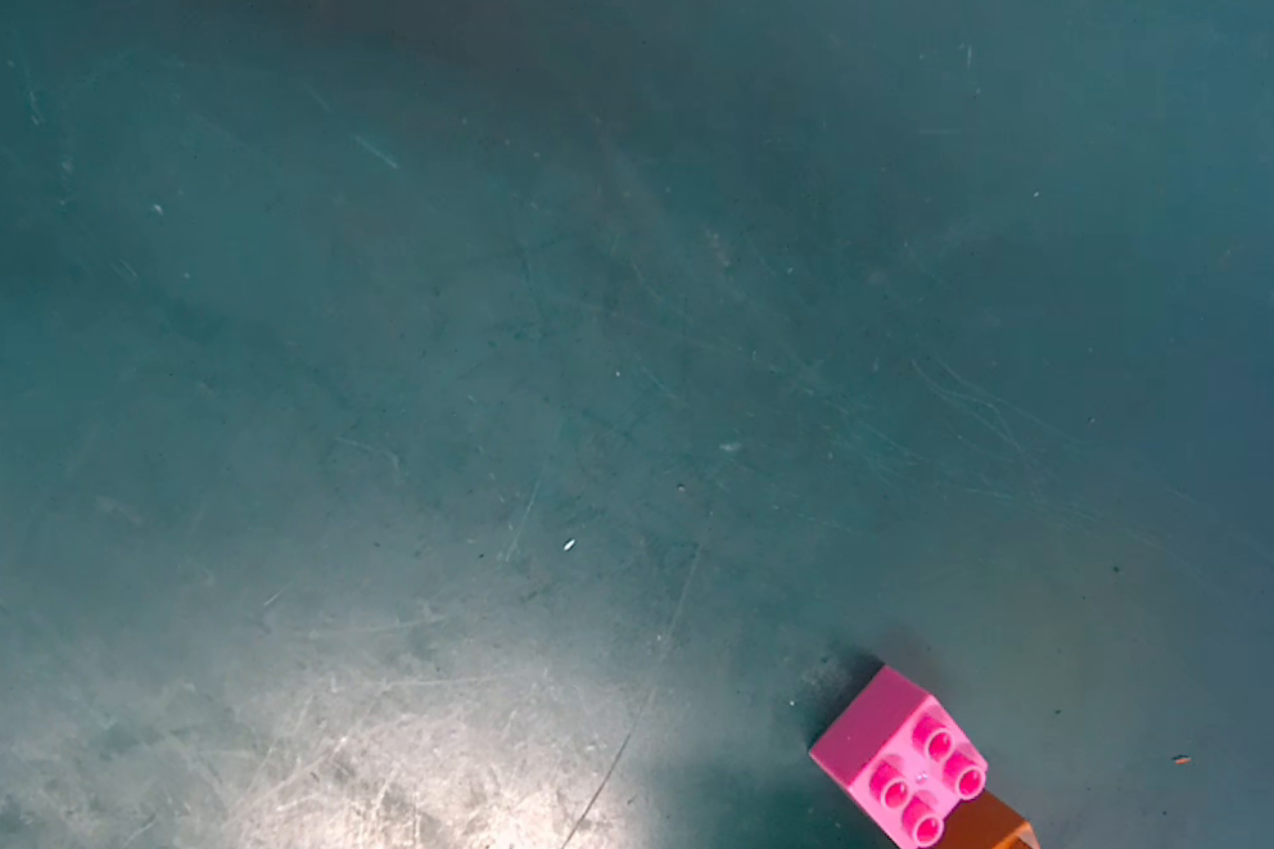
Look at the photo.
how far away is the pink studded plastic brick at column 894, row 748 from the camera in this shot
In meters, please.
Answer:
Roughly 0.218 m
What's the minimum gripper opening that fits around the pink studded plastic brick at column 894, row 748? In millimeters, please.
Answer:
Roughly 37 mm
